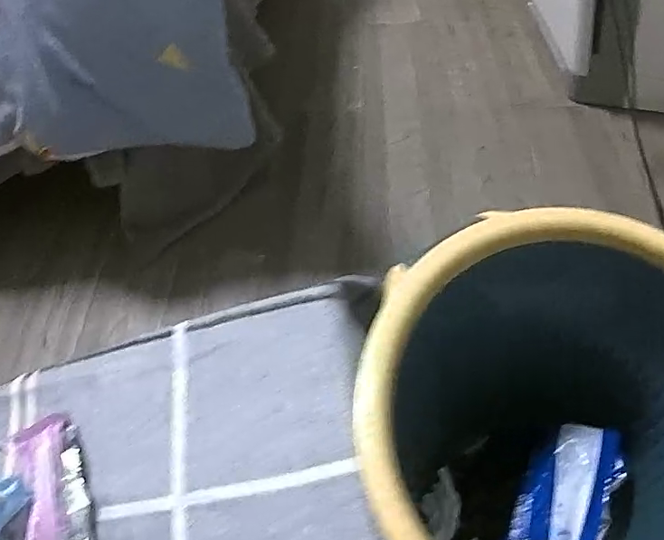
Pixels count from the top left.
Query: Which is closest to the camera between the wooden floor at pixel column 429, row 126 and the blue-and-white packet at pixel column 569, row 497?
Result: Pretty sure it's the blue-and-white packet.
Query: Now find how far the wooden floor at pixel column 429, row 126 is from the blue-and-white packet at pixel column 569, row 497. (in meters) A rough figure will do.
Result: It comes to 0.59 meters.
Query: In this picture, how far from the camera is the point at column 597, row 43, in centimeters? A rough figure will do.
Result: 73 centimeters from the camera.
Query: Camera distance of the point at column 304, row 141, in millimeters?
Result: Estimated at 836 millimeters.
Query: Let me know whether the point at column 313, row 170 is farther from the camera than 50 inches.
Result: nope
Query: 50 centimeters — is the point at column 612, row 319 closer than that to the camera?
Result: yep
